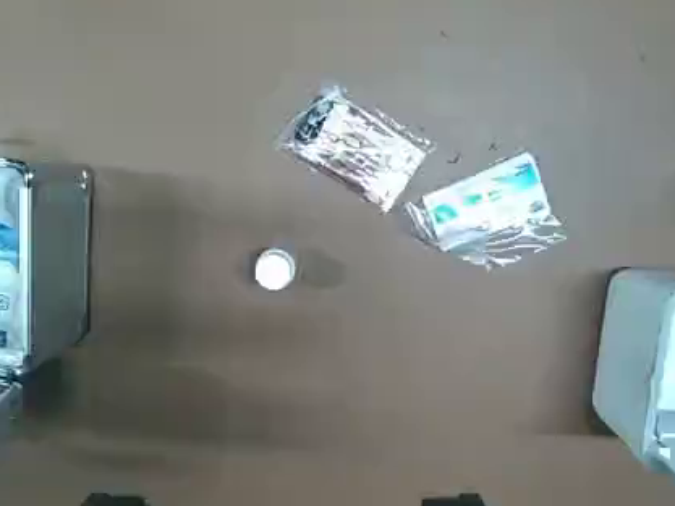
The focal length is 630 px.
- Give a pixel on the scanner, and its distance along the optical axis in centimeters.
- The camera can't see the scanner from here.
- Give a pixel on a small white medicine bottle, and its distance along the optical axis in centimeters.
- (x=274, y=267), 50.8 cm
